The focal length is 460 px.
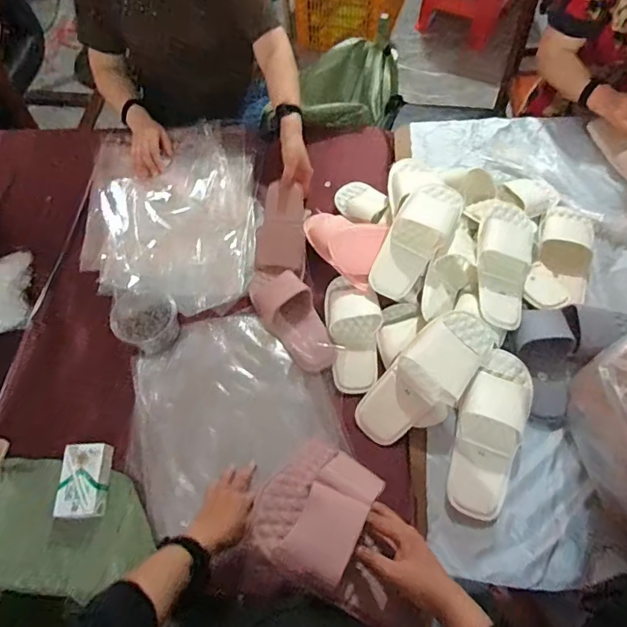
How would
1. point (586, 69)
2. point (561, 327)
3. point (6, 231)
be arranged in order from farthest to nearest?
point (586, 69) → point (6, 231) → point (561, 327)

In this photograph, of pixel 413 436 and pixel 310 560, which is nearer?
pixel 310 560

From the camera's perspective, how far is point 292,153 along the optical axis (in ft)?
3.074

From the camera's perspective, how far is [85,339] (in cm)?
85.7

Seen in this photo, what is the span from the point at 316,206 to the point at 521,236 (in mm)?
411

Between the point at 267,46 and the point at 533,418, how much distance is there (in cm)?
89.3

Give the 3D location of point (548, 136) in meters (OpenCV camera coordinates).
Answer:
(0.524, -0.394, 1.032)

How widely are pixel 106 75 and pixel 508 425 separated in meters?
1.152

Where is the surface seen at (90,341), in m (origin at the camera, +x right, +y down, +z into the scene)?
(-0.411, 0.052, 0.853)

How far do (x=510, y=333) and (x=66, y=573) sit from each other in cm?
79.7

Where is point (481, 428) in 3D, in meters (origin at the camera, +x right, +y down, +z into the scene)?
(0.271, 0.185, 0.746)

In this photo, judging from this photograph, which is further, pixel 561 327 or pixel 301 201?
pixel 301 201

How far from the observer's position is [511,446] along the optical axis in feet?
2.399

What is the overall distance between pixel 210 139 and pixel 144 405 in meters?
0.634

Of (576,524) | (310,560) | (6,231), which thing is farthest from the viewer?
(6,231)

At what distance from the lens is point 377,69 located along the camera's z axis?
1.204m

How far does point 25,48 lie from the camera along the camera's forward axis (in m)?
1.517

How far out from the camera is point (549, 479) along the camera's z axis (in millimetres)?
719

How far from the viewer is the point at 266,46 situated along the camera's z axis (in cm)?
97.6

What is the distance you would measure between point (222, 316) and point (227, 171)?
36.6cm

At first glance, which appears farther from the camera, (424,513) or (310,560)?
(424,513)

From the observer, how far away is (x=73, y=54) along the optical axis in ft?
6.943

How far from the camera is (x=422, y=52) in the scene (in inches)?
80.10
